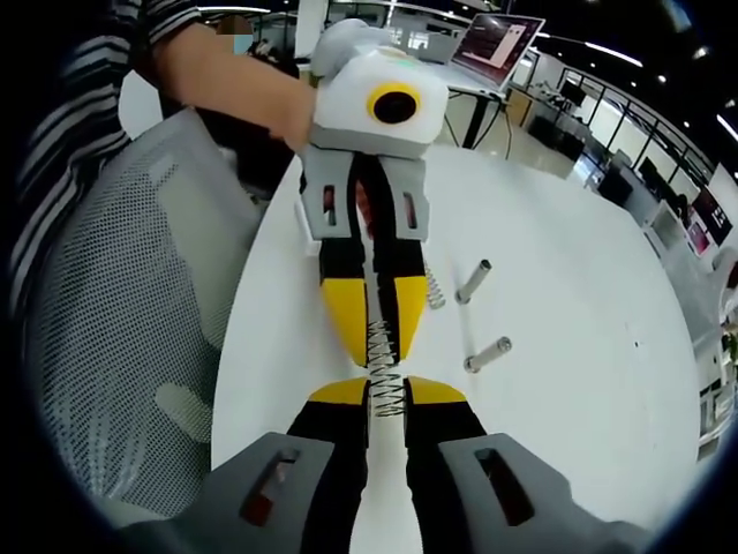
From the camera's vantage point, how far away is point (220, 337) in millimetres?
211

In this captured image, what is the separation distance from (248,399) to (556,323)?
33.4cm

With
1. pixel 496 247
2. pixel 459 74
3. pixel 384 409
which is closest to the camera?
pixel 384 409

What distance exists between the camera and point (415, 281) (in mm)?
137

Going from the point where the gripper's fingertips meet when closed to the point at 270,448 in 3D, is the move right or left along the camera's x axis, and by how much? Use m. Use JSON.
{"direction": "left", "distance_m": 0.033}

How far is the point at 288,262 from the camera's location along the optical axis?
0.803 feet

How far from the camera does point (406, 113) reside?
110 mm

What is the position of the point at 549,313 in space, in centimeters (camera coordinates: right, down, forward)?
(20.9, 5.0, 24.4)

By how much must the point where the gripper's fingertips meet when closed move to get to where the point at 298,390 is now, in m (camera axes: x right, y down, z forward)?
(-0.068, 0.032, 0.046)

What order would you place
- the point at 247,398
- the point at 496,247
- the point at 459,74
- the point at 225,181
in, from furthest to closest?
the point at 459,74
the point at 496,247
the point at 225,181
the point at 247,398

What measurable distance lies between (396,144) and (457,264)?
171 millimetres

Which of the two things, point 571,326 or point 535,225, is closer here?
point 571,326

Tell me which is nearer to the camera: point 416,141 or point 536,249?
point 416,141

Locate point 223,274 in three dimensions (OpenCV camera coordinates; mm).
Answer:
(-167, 2, 224)

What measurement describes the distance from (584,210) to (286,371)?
695 millimetres

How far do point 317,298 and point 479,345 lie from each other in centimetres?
16.0

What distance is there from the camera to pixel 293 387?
0.565ft

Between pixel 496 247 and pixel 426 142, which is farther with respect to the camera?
pixel 496 247

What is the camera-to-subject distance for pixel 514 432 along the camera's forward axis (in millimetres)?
161

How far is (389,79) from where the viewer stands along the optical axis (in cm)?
9.1

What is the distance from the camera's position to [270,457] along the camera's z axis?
1.78 inches

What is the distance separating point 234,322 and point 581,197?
812mm

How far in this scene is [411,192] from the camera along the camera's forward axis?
14.9 centimetres

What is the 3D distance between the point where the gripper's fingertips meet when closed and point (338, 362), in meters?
0.076

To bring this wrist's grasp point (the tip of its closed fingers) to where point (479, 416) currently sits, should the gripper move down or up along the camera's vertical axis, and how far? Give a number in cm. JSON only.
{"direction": "down", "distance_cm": 6.2}

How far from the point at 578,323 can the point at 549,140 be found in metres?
5.063

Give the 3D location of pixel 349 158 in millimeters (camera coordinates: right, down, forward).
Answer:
(-18, -70, 138)
